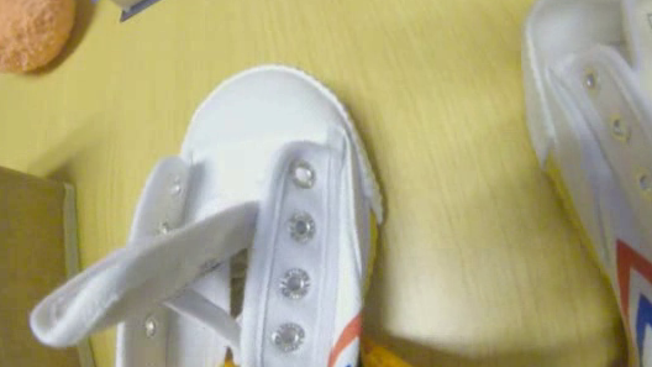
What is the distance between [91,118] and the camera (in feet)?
0.870

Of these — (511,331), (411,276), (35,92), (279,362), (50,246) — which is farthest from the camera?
(35,92)

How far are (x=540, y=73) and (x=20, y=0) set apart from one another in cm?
39.3

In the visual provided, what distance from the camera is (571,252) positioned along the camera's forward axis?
0.131m

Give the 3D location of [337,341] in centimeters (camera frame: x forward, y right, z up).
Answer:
(10.6, 0.4, -5.1)

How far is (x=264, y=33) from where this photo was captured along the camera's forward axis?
221 millimetres

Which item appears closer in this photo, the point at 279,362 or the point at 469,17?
the point at 279,362

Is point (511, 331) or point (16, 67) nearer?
point (511, 331)

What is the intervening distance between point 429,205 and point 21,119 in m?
0.394

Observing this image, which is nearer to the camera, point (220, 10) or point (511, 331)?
point (511, 331)

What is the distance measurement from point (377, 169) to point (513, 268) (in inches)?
2.87

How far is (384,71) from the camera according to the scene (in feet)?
0.604

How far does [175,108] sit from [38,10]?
20.1 cm

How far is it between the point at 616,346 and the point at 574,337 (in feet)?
0.065

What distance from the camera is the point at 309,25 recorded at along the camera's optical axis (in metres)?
0.211

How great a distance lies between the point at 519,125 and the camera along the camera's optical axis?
0.501 ft

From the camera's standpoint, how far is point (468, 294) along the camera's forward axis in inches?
5.60

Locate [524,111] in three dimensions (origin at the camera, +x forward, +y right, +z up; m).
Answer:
(0.153, 0.083, 0.035)

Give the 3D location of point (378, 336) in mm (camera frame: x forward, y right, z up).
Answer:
(150, 21, -70)

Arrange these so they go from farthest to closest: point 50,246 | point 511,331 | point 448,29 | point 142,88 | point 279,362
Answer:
1. point 142,88
2. point 50,246
3. point 448,29
4. point 511,331
5. point 279,362

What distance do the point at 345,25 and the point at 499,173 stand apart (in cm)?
12.0

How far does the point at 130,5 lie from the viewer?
28.2cm

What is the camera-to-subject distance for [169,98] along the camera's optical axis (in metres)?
0.235
